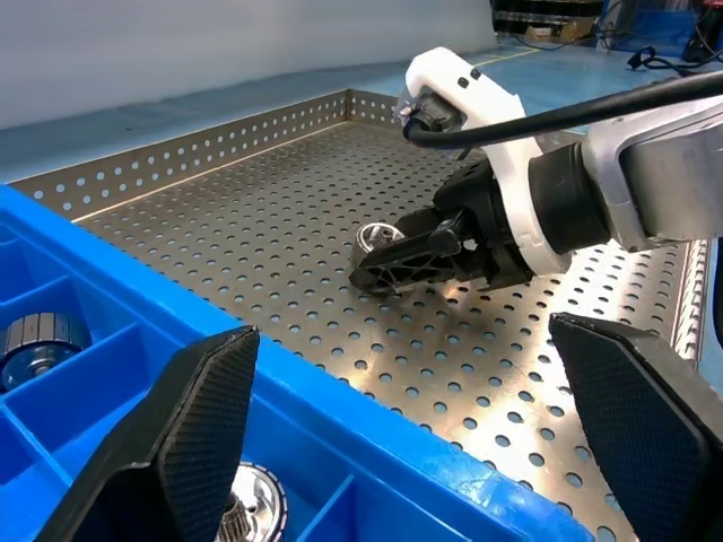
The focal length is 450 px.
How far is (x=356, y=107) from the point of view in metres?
0.63

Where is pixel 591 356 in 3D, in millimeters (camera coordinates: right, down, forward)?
(46, 16, 88)

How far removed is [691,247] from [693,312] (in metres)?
0.10

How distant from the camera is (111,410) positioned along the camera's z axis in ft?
0.66

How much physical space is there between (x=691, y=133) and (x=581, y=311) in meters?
0.17

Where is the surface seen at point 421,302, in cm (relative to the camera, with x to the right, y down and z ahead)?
(4.1, 1.8, 30.3)

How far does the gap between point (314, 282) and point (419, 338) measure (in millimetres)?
89

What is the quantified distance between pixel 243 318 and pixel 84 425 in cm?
11.0

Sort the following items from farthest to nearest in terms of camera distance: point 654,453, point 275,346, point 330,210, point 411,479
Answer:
point 330,210
point 275,346
point 411,479
point 654,453

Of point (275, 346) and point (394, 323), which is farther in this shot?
point (394, 323)

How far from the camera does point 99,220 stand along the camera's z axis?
1.237ft

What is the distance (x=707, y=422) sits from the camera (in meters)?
0.06

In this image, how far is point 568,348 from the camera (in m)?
0.10

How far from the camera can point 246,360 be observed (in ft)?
0.32

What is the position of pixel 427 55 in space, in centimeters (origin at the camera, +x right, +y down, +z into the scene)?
(3.0, -10.1, 20.2)

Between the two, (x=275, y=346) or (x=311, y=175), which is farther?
(x=311, y=175)

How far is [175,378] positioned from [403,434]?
0.07 m

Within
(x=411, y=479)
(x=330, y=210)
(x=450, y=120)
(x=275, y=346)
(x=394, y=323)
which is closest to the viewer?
(x=411, y=479)

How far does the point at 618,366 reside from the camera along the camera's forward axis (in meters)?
0.08

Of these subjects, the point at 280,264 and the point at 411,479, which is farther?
the point at 280,264

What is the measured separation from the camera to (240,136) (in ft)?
1.63

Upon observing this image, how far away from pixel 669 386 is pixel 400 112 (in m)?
0.18

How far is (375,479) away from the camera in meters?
0.13
